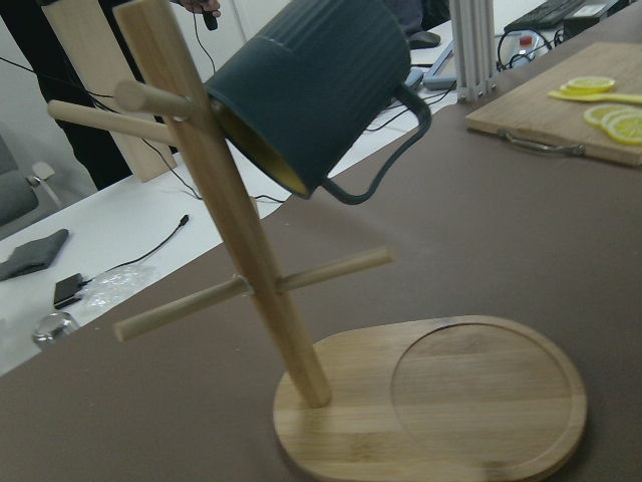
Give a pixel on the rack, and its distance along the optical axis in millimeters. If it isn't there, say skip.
(430, 401), 332 mm
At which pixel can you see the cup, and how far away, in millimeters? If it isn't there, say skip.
(312, 90), 234 mm
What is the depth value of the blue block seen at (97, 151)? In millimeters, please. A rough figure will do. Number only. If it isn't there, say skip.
skip
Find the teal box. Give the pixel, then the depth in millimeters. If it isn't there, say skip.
skip
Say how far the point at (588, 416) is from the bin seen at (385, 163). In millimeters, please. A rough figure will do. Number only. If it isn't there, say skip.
skip
